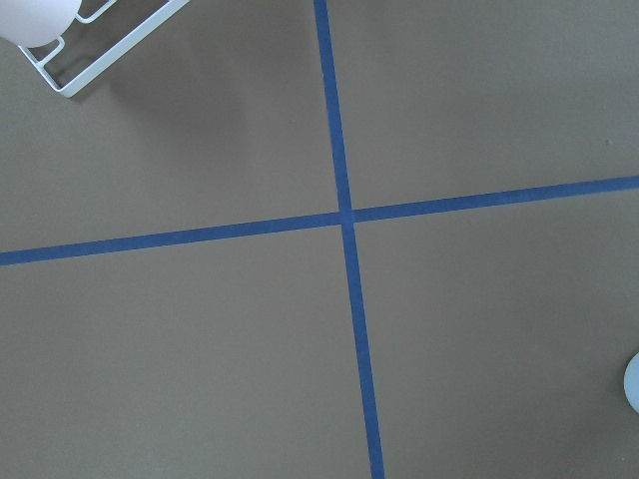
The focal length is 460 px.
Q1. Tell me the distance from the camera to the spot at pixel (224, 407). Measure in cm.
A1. around 35.7 centimeters

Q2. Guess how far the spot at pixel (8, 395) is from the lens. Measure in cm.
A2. around 36.0 centimeters

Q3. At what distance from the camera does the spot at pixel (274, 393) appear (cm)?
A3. around 35.7 centimeters

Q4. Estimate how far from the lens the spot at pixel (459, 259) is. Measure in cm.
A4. around 35.6 centimeters

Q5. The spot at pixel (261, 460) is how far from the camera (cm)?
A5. around 35.6 centimeters

